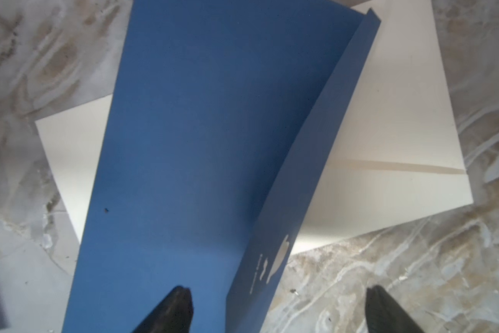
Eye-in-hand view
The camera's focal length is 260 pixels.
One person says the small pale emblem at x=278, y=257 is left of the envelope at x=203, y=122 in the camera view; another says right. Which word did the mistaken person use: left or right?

Left.

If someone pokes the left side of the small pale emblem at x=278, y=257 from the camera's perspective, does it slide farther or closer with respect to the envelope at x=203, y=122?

Farther.

